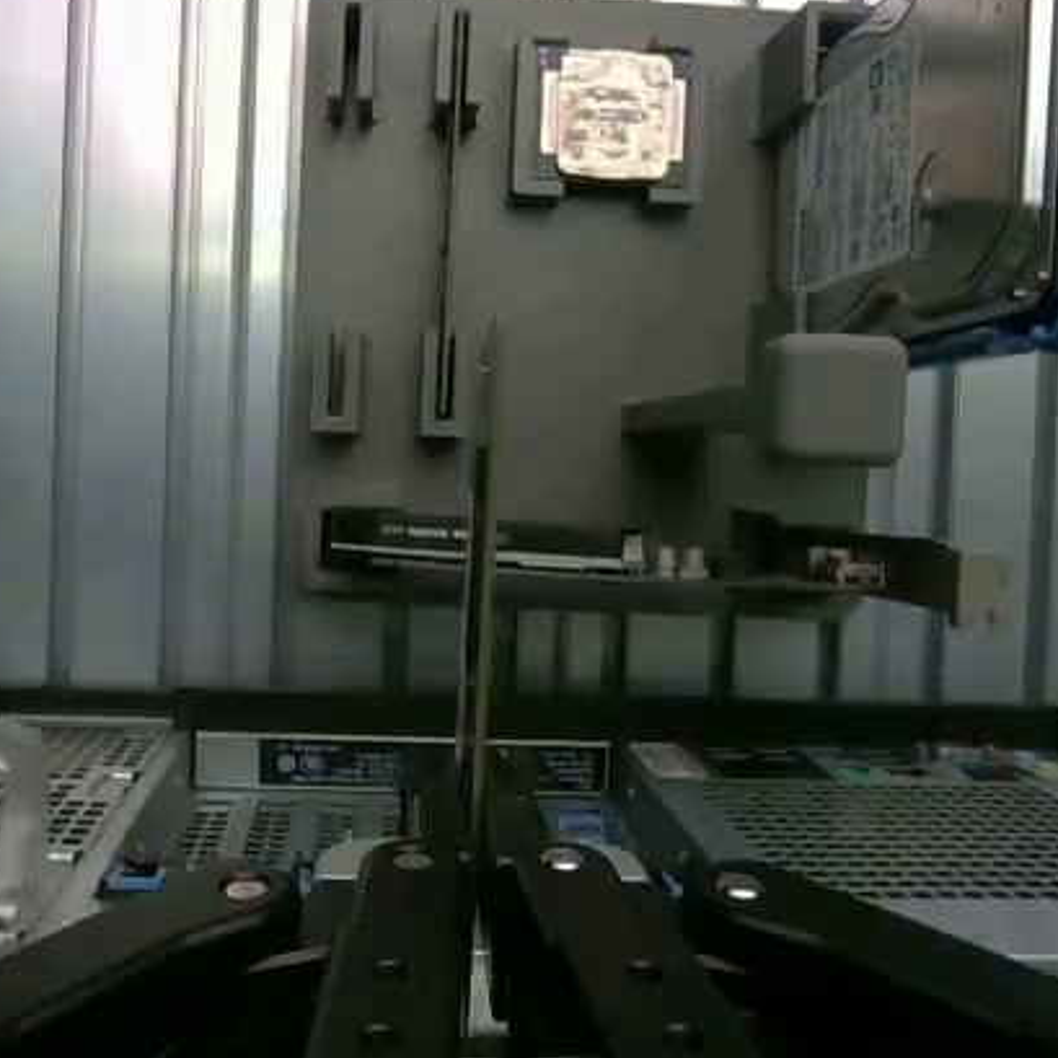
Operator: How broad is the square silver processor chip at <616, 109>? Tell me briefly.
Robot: Somewhere near 4.6 cm.
